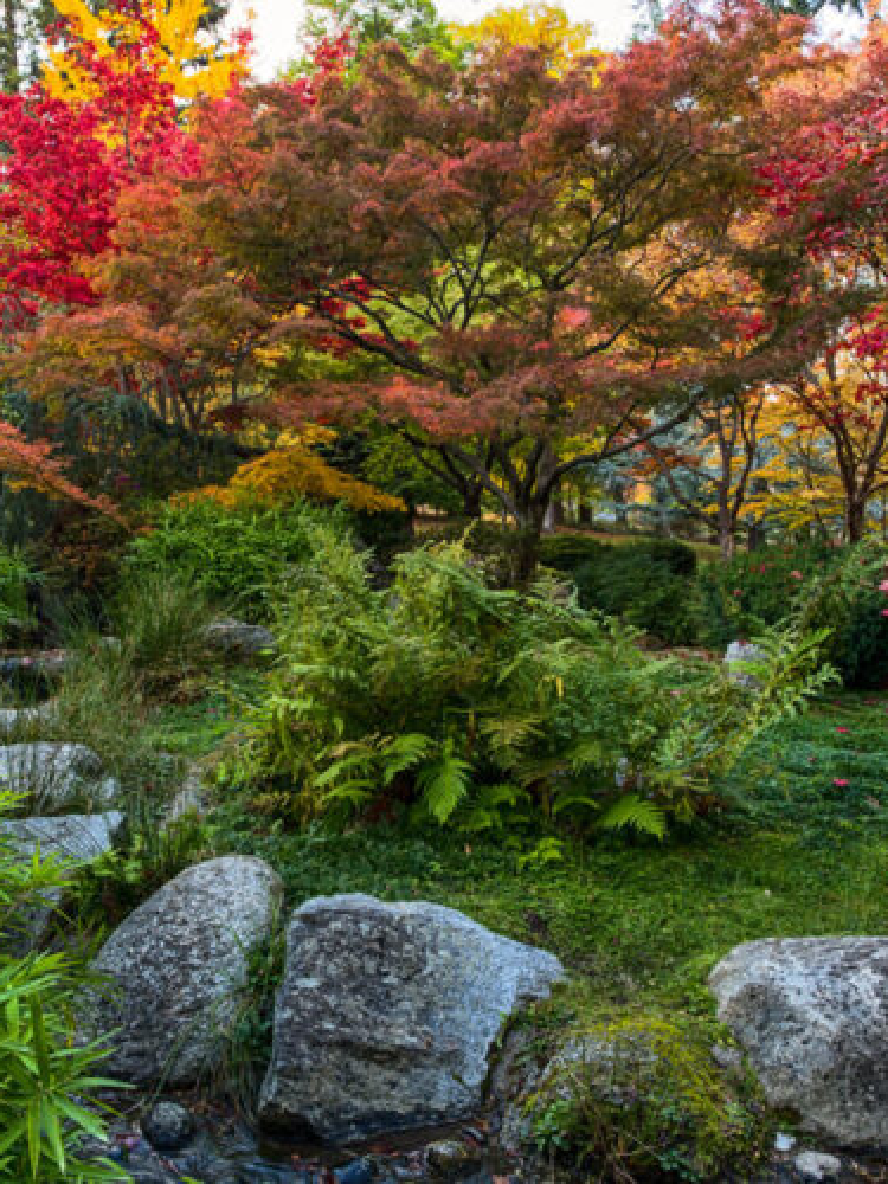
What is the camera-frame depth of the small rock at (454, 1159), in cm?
217.6
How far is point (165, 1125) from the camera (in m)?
2.26
